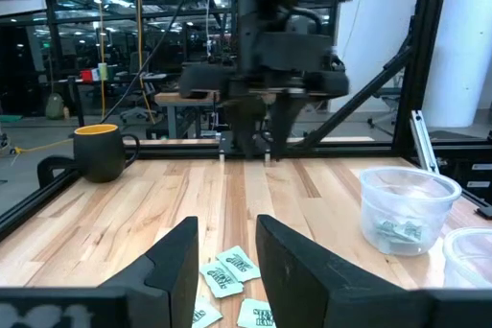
width of the light green packet at (223, 284) more than 5cm?
A) Yes
B) No
B

Work out the camera-relative left/right, up/down and forward/back move that takes the light green packet at (223, 284) to the spot where the green-and-white packet at (234, 259) is. Give it in cm. No need to be exact.
Right: 2cm, up: 2cm and forward: 4cm

